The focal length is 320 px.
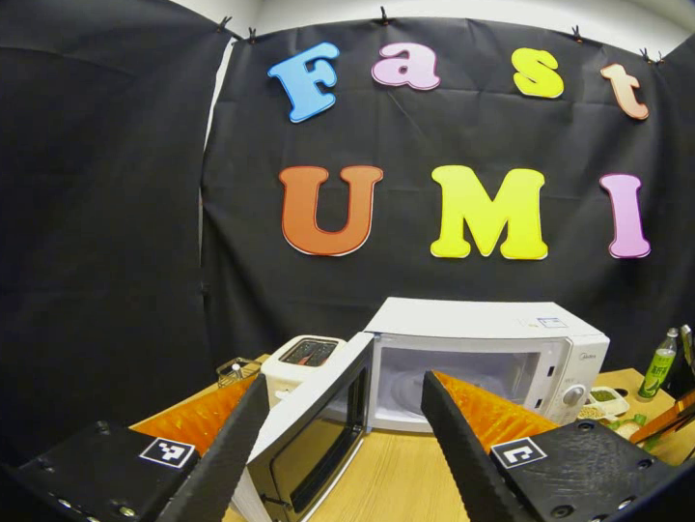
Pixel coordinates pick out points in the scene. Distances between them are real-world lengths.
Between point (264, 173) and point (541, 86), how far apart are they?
935 mm

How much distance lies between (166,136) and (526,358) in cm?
105.9

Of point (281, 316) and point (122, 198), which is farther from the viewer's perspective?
point (281, 316)

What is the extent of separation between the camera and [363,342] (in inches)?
16.39

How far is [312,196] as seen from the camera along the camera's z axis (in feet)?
2.795

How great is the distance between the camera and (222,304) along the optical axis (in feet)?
3.025

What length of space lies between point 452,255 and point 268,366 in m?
0.554

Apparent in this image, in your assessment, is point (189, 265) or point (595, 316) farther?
point (189, 265)

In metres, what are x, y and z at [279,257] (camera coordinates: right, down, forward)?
(-0.196, -0.010, 0.875)

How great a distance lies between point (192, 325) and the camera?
86.7cm

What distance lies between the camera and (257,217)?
0.879m

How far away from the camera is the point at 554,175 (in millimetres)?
692

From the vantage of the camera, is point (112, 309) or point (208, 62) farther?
point (208, 62)

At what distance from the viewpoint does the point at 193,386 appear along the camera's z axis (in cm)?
85.4

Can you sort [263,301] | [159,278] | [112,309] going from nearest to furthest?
1. [112,309]
2. [159,278]
3. [263,301]

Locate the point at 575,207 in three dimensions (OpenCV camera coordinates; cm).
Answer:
(63.4, -16.0, 67.6)

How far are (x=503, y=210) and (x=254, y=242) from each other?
0.712m

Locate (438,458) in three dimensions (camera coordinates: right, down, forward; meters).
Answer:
(0.142, 0.361, 0.384)

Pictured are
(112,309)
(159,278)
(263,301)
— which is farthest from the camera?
(263,301)

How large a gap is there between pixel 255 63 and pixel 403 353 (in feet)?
3.751

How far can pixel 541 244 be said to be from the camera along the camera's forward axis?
715 millimetres

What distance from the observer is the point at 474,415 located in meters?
0.099

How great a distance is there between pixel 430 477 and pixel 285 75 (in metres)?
1.239
